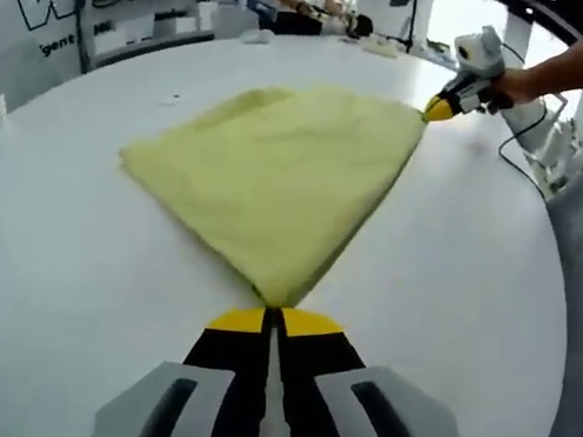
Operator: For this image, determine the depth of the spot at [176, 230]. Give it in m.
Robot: About 0.156 m.
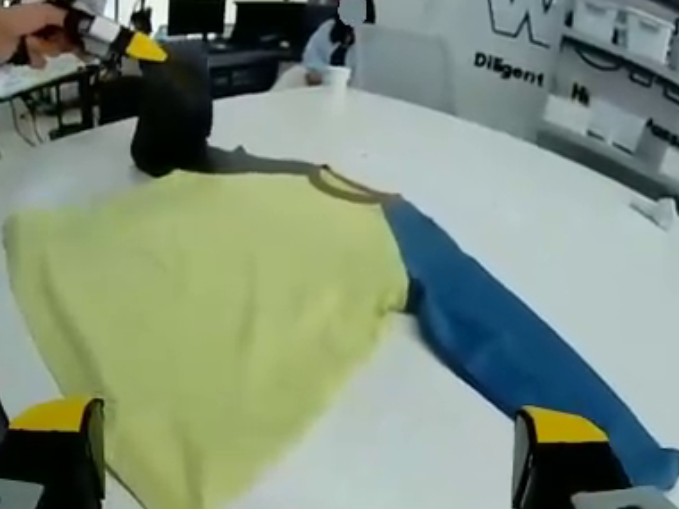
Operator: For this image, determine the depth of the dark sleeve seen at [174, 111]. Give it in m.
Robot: About 0.398 m.
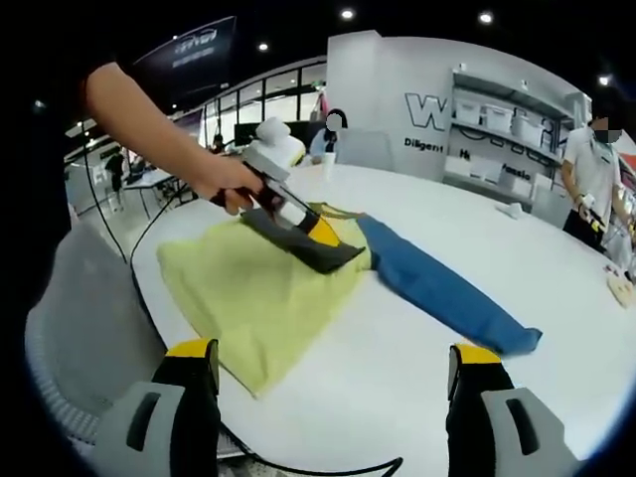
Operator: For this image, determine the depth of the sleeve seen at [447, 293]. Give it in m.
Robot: About 0.272 m.
